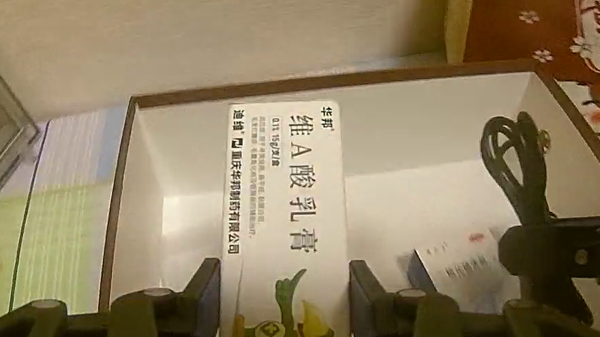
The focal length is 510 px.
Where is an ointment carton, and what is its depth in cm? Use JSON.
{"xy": [283, 220], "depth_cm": 14.5}
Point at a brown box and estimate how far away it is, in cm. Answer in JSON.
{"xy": [596, 152], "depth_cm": 32.4}
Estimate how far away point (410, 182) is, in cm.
45.6
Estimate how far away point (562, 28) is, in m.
0.38
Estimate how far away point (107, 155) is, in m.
0.50
